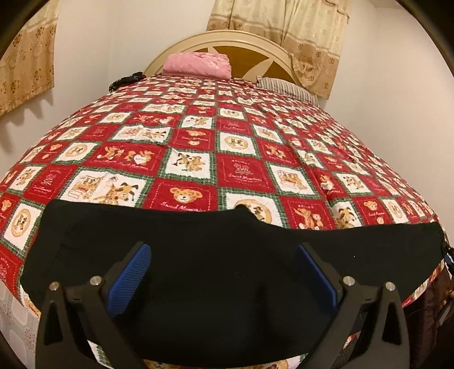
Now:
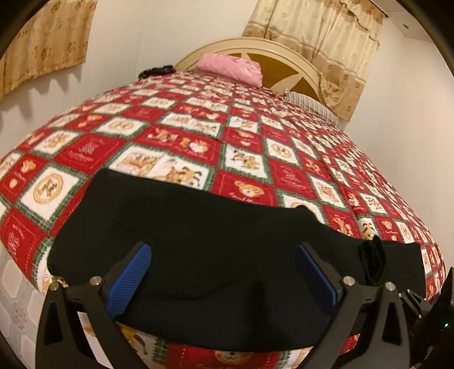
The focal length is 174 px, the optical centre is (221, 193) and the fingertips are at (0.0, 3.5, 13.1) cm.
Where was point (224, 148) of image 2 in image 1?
[168, 153]
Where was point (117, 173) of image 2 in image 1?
[61, 201]
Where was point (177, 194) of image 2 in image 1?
[102, 214]
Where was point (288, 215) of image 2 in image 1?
[217, 220]
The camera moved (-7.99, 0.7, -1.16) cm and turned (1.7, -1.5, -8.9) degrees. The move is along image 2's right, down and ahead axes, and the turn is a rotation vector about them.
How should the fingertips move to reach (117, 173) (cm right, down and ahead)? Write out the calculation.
Match in image 1: (61, 201)
Lens distortion: too large to triangulate
Depth ≈ 15.9 cm
Right of the camera ≈ -10.9 cm
Down from the camera ≈ -2.2 cm
Offset = (right, down, depth) - fingertips = (-10.9, -2.2, 15.9) - (0.0, 3.5, 13.1) = (-10.9, -5.7, 2.8) cm
Would the fingertips close on that exact spot? no
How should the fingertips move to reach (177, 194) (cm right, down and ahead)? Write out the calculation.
Match in image 1: (102, 214)
Lens distortion: too large to triangulate
Depth ≈ 16.5 cm
Right of the camera ≈ -4.3 cm
Down from the camera ≈ 0.0 cm
Offset = (right, down, depth) - fingertips = (-4.3, 0.0, 16.5) - (0.0, 3.5, 13.1) = (-4.3, -3.5, 3.4) cm
Would the fingertips close on that exact spot? no
